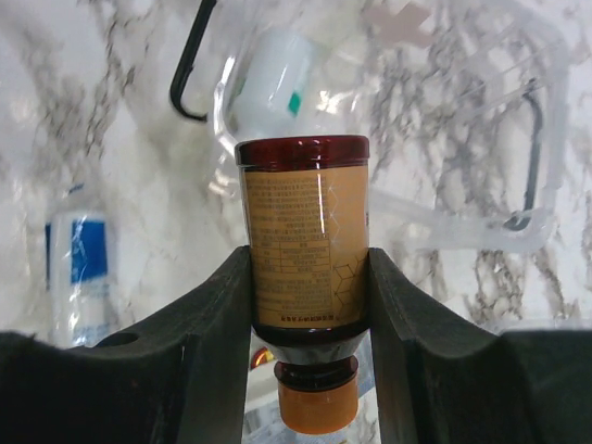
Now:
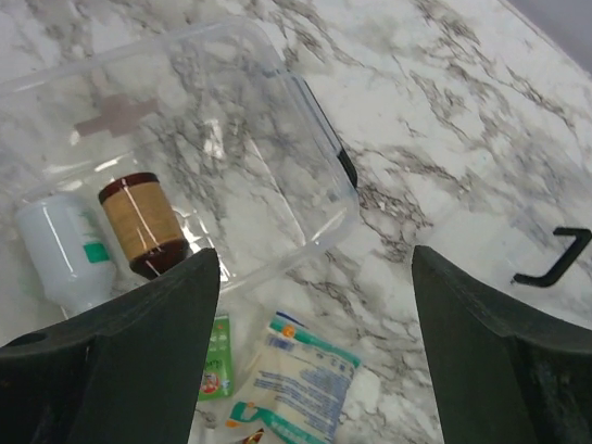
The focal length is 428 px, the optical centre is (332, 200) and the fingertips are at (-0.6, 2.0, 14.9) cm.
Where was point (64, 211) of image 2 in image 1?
[302, 58]
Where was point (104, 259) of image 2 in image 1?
[294, 115]
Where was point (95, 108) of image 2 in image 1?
[402, 5]
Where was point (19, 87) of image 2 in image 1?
out of view
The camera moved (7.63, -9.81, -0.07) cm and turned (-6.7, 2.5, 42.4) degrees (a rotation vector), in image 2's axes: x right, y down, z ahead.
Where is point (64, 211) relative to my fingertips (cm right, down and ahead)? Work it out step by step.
Match in image 1: (302, 58)
Lens distortion: small
With the camera's turn undone = (302, 58) rotated by (6.7, -2.5, -42.4) degrees = (172, 71)
Shift in y = 71 - 211 = -140 px
Pixels from centre = 71 - 200 = -129 px
Depth = (focal length * move down - pixels from centre * move ahead) / shift = (428 * (-9.81) - (-129) * (-0.07)) / (-140) = (-4198.68 - 9.03) / (-140) = -4207.71 / (-140) = 30.1 cm
Right of the camera: about -19.1 cm
Down from the camera: about 0.7 cm
From the fingertips = (right, down, depth) - fingertips = (-19.1, 0.7, 30.1) - (-0.6, 2.0, 14.9) = (-18.5, -1.3, 15.2) cm
Would the fingertips close on that exact spot? no
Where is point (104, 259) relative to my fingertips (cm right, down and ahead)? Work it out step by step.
Match in image 1: (294, 115)
Lens distortion: small
With the camera's turn undone = (294, 115) rotated by (6.7, -2.5, -42.4) degrees = (208, 122)
Shift in y = 122 - 259 = -137 px
Pixels from centre = 122 - 200 = -78 px
Depth = (focal length * move down - pixels from centre * move ahead) / shift = (428 * (-9.81) - (-78) * (-0.07)) / (-137) = (-4198.68 - 5.46) / (-137) = -4204.14 / (-137) = 30.7 cm
Right of the camera: about -16.5 cm
Down from the camera: about 4.3 cm
From the fingertips = (right, down, depth) - fingertips = (-16.5, 4.3, 30.7) - (-0.6, 2.0, 14.9) = (-15.9, 2.3, 15.8) cm
Would the fingertips close on that exact spot? no
